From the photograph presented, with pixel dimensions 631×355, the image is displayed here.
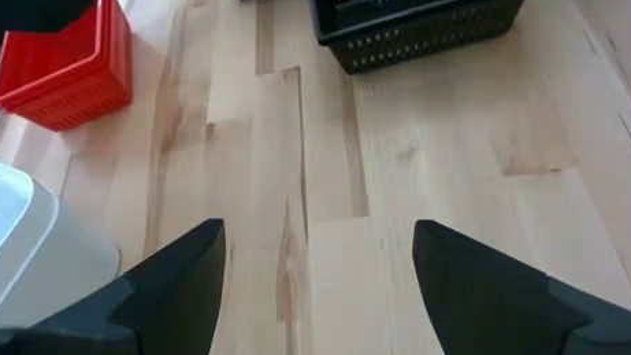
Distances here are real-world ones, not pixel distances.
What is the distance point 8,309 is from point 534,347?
288mm

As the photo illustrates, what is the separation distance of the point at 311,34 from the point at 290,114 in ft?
0.301

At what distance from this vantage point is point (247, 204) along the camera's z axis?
33.0 centimetres

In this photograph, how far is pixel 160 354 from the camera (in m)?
0.064

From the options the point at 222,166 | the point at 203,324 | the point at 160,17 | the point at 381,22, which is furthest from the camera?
the point at 160,17

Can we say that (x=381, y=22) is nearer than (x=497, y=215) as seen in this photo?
No

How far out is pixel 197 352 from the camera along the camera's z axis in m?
0.084

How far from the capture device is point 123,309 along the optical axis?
6.2 cm

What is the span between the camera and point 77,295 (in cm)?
30.2

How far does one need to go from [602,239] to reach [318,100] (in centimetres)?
21.3

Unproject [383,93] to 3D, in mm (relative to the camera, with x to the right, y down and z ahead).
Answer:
(53, -66, 350)

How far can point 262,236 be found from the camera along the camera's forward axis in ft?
1.029

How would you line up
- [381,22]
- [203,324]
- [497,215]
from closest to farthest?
[203,324]
[497,215]
[381,22]

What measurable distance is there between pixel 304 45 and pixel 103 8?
0.201 meters

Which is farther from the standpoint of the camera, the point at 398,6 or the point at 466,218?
the point at 398,6

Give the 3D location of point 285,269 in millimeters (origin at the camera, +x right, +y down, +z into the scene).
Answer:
(-21, 61, 297)

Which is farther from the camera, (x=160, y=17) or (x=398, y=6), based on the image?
(x=160, y=17)

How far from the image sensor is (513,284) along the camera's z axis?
0.242 feet

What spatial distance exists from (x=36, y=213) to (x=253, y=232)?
14.0 cm

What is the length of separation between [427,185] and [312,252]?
8.9 cm

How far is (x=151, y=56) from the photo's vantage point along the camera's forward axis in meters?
0.453

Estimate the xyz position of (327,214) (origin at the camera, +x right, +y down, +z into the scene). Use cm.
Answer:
(0.8, 2.5, 31.0)

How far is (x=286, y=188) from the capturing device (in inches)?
12.94
